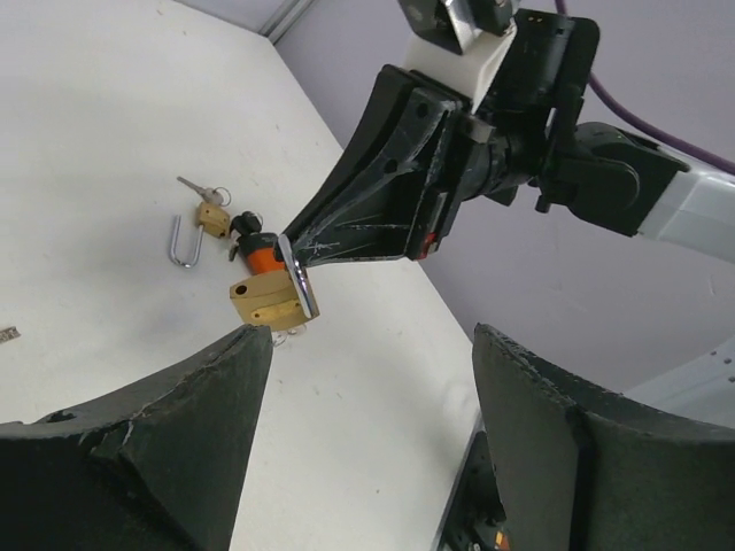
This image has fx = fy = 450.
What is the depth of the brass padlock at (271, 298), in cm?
27.8
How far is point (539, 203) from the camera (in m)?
0.32
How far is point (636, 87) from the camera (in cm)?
61.8
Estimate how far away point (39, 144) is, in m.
0.33
